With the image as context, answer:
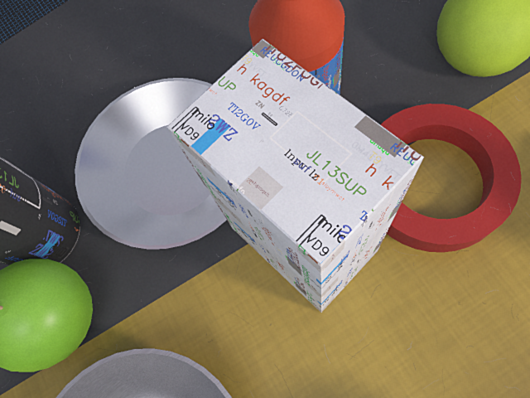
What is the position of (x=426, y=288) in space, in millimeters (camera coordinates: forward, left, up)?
(331, -118, -65)

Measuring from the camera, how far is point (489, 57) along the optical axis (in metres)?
0.339

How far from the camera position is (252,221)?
0.760 ft

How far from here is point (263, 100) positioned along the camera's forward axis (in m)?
0.206

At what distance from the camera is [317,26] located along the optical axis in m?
0.276

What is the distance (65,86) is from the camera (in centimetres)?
43.2

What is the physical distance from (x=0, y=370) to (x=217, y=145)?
11.01 inches

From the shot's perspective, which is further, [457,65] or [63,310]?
[457,65]

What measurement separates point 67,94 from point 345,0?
27.8cm

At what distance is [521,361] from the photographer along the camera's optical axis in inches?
12.09

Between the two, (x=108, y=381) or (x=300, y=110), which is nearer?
(x=300, y=110)

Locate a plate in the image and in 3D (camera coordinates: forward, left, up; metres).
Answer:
(145, 170), at (0.387, 0.102, 0.024)

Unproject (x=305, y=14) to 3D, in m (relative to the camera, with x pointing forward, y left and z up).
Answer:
(0.270, -0.024, 0.110)

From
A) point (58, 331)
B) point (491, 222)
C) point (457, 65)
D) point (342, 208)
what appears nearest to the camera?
point (342, 208)

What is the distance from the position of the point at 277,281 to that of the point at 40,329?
0.165 m

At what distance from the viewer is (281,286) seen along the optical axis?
13.51 inches

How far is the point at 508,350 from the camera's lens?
0.310m

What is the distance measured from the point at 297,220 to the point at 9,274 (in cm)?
22.1
